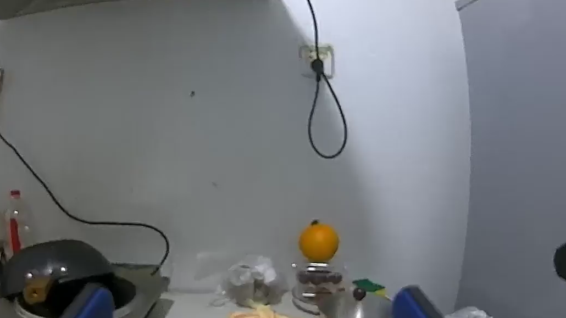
If a gripper meant to grasp the rightmost of the whole orange @ column 319, row 240 or the dark wok in the image slipped onto the other one, which did it end up grasping?
the dark wok
If the whole orange @ column 319, row 240 were turned to face toward the dark wok, which way would it face in the image, left or right?
left
